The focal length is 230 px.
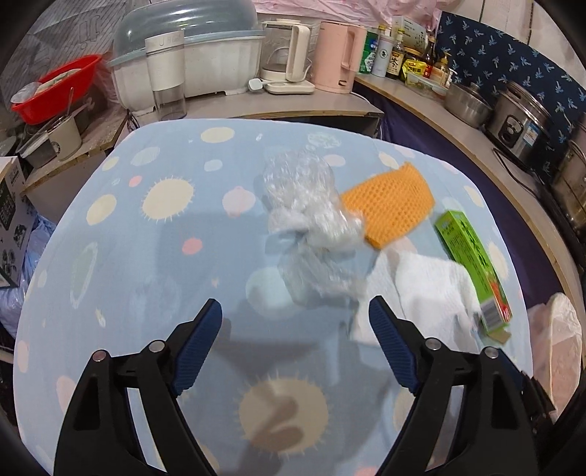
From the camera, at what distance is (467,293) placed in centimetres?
17.2

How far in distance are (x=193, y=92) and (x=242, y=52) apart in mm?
153

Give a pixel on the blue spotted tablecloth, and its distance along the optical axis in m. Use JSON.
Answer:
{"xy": [154, 256], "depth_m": 0.174}

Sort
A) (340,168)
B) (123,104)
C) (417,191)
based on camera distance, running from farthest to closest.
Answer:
1. (123,104)
2. (340,168)
3. (417,191)

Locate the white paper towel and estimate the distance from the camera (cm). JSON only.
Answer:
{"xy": [429, 286], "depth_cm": 19.0}

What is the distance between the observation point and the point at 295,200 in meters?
0.176

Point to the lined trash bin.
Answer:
[560, 330]

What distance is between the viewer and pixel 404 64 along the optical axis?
2.121 feet

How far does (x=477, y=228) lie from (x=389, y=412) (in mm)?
277

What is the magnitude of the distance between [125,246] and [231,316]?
128 millimetres

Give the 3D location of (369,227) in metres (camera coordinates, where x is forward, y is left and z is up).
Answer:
(0.206, -0.072, 0.010)

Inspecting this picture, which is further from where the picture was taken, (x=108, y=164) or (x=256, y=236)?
(x=108, y=164)

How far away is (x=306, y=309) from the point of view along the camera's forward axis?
167mm

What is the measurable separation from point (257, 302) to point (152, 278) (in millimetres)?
93

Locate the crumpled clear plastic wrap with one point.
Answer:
(306,216)

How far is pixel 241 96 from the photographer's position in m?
0.487

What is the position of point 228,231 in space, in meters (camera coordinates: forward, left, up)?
(0.200, 0.060, 0.005)

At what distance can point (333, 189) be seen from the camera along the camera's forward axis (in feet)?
0.582

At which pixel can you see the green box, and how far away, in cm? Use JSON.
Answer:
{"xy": [473, 271], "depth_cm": 17.9}

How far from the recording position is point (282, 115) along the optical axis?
449 millimetres

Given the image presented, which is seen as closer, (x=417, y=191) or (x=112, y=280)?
(x=112, y=280)

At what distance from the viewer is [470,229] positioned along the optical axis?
0.206m

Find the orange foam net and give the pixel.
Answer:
[390,209]
